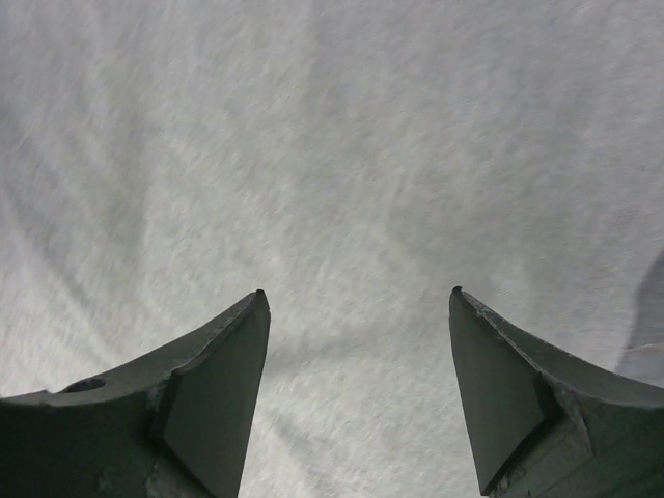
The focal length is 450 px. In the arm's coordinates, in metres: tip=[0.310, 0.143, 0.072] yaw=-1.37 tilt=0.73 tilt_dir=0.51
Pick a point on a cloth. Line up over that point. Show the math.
Cloth: pixel (348, 155)
Spot straight below the gripper: (395, 259)
Gap right in the picture ≈ -0.023 m
Gap up in the picture ≈ 0.049 m
Picture right, in the arm's axes = (cos(yaw), sin(yaw)) = (cos(-1.37), sin(-1.37)) = (0.199, -0.980)
Picture up, in the arm's axes = (-sin(yaw), cos(yaw)) = (0.980, 0.199)
Move = gap right × picture right + gap up × picture up = -0.023 × (0.199, -0.980) + 0.049 × (0.980, 0.199) = (0.043, 0.032) m
New position = tip + move = (0.310, 0.143) + (0.043, 0.032) = (0.353, 0.175) m
Length of the move = √(0.043² + 0.032²) = 0.054 m
Lined up before moving (within 0.02 m)? 0.054 ≥ 0.02, so no
